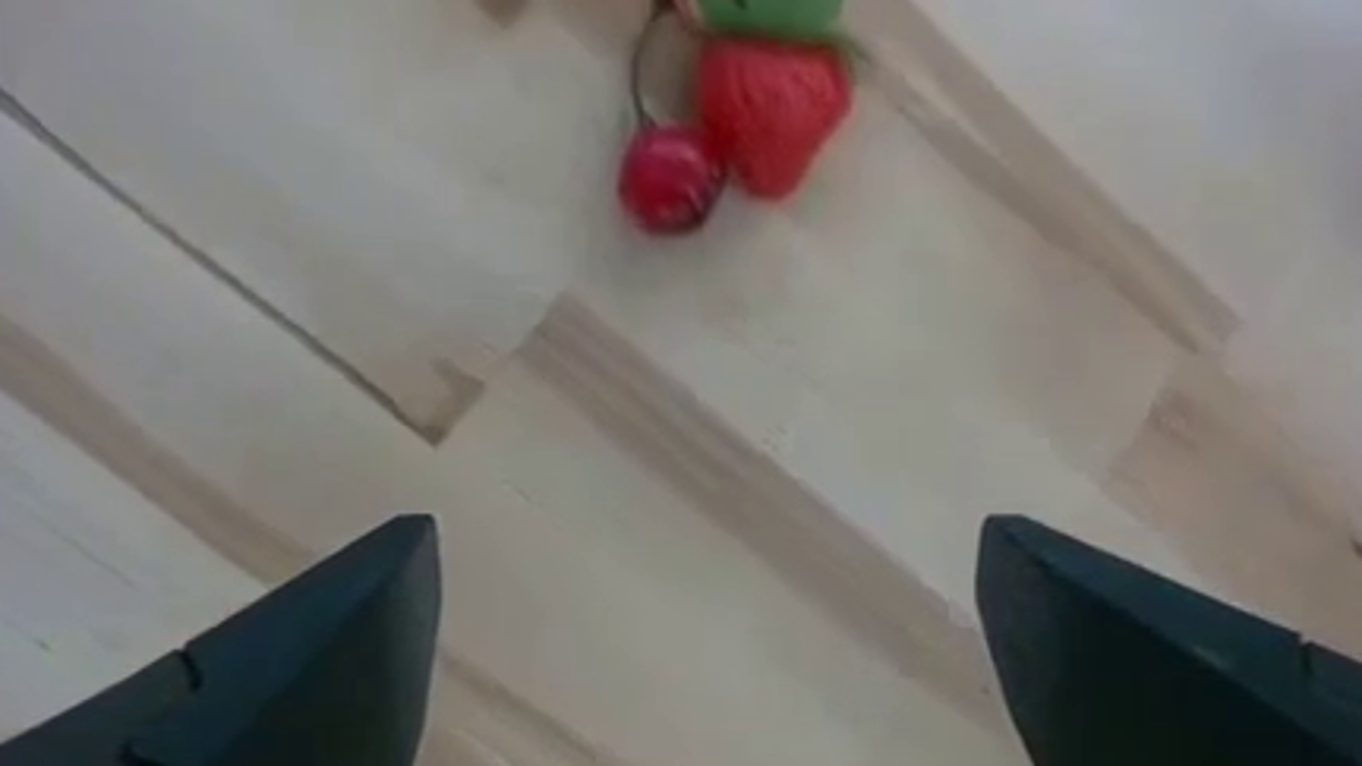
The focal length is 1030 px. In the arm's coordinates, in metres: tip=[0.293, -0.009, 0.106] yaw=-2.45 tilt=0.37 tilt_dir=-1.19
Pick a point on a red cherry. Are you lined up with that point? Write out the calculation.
Red cherry: at (669, 171)
Where the gripper would land: (632, 468)
Offset right in the image ≈ 0.006 m
Offset up in the image ≈ 0.062 m
Image right, in the arm's axes = (cos(yaw), sin(yaw)) = (cos(-2.45), sin(-2.45)) = (-0.770, -0.638)
Image up, in the arm's axes = (-sin(yaw), cos(yaw)) = (0.638, -0.770)
Move = offset right · image right + offset up · image up = 0.006 · (-0.770, -0.638) + 0.062 · (0.638, -0.770) = (0.035, -0.052) m
Goal = tip + move = (0.293, -0.009) + (0.035, -0.052) = (0.328, -0.061) m
Length of the move = √(0.035² + (-0.052)²) = 0.063 m
Lined up (within 0.02 m)? 0.063 ≥ 0.02, so no
